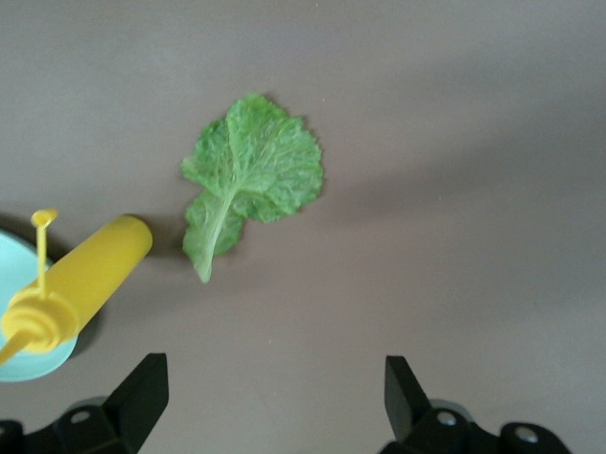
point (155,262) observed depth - 15 in.
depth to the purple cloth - No purple cloth in this image.
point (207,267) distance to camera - 13 in.
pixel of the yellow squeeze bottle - (76,284)
